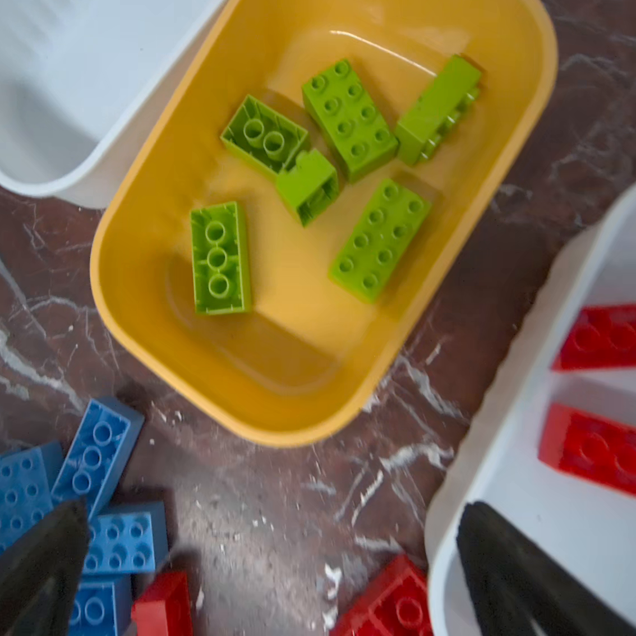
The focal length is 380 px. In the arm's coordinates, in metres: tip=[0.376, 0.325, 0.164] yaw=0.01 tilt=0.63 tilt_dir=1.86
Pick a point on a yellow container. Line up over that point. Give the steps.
Yellow container: pixel (283, 368)
Going straight down, the gripper lands at: (299, 443)
Gap right in the picture ≈ -0.017 m
Gap up in the picture ≈ 0.031 m
Picture right, in the arm's axes = (cos(yaw), sin(yaw)) = (cos(0.01), sin(0.01)) = (1.000, 0.010)
Picture up, in the arm's axes = (-sin(yaw), cos(yaw)) = (-0.010, 1.000)
Move = gap right * picture right + gap up * picture up = -0.017 * (1.000, 0.010) + 0.031 * (-0.010, 1.000) = (-0.017, 0.031) m
Target = tip + move = (0.376, 0.325) + (-0.017, 0.031) = (0.359, 0.356) m
Length of the move = sqrt((-0.017)^2 + 0.031^2) = 0.035 m
Lined up before moving (within 0.02 m)? 0.035 >= 0.02, so no
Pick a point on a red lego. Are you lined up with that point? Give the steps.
Red lego: pixel (616, 455)
Going straight down, the gripper lands at: (299, 443)
Gap right in the picture ≈ 0.154 m
Gap up in the picture ≈ -0.009 m
Picture right, in the arm's axes = (cos(yaw), sin(yaw)) = (cos(0.01), sin(0.01)) = (1.000, 0.010)
Picture up, in the arm's axes = (-sin(yaw), cos(yaw)) = (-0.010, 1.000)
Move = gap right * picture right + gap up * picture up = 0.154 * (1.000, 0.010) + (-0.009) * (-0.010, 1.000) = (0.154, -0.007) m
Target = tip + move = (0.376, 0.325) + (0.154, -0.007) = (0.530, 0.318) m
Length of the move = sqrt(0.154^2 + (-0.007)^2) = 0.154 m
Lined up (within 0.02 m)? 0.154 >= 0.02, so no
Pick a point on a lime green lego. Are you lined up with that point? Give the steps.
Lime green lego: pixel (395, 211)
Going straight down, the gripper lands at: (299, 443)
Gap right in the picture ≈ 0.054 m
Gap up in the picture ≈ 0.116 m
Picture right, in the arm's axes = (cos(yaw), sin(yaw)) = (cos(0.01), sin(0.01)) = (1.000, 0.010)
Picture up, in the arm's axes = (-sin(yaw), cos(yaw)) = (-0.010, 1.000)
Move = gap right * picture right + gap up * picture up = 0.054 * (1.000, 0.010) + 0.116 * (-0.010, 1.000) = (0.053, 0.117) m
Target = tip + move = (0.376, 0.325) + (0.053, 0.117) = (0.429, 0.442) m
Length of the move = sqrt(0.053^2 + 0.117^2) = 0.128 m
Lined up (within 0.02 m)? 0.128 >= 0.02, so no
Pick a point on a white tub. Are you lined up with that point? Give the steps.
White tub: pixel (55, 50)
Going straight down, the gripper lands at: (299, 443)
Gap right in the picture ≈ -0.193 m
Gap up in the picture ≈ 0.262 m
Picture right, in the arm's axes = (cos(yaw), sin(yaw)) = (cos(0.01), sin(0.01)) = (1.000, 0.010)
Picture up, in the arm's axes = (-sin(yaw), cos(yaw)) = (-0.010, 1.000)
Move = gap right * picture right + gap up * picture up = -0.193 * (1.000, 0.010) + 0.262 * (-0.010, 1.000) = (-0.196, 0.260) m
Target = tip + move = (0.376, 0.325) + (-0.196, 0.260) = (0.180, 0.585) m
Length of the move = sqrt((-0.196)^2 + 0.260^2) = 0.326 m
Lined up (within 0.02 m)? 0.326 >= 0.02, so no
